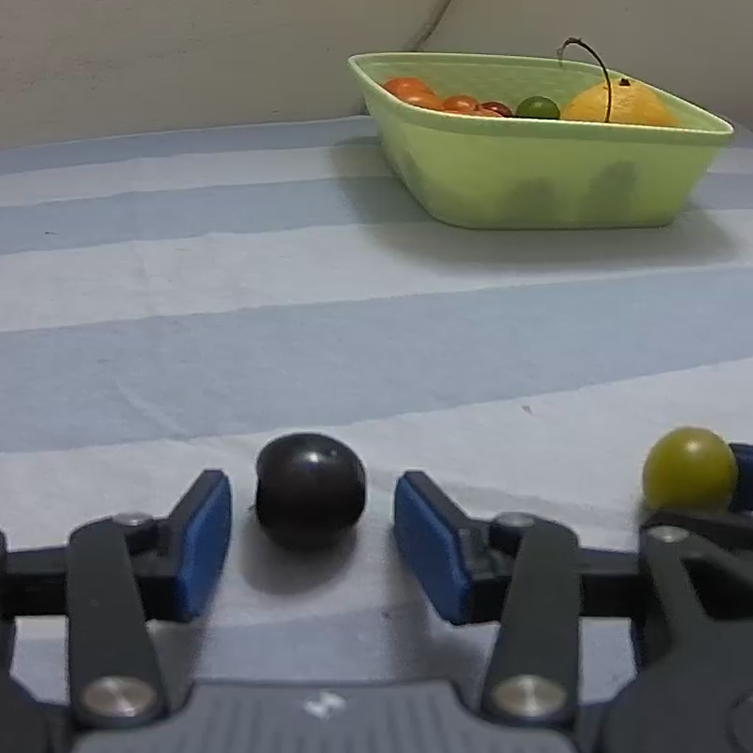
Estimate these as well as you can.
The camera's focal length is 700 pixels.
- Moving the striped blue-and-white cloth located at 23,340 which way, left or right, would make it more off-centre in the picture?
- Left
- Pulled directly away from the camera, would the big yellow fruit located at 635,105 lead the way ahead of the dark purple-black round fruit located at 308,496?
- Yes
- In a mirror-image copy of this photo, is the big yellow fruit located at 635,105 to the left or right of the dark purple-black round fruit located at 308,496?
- Left
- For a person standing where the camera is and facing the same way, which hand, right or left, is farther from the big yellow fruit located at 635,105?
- Left
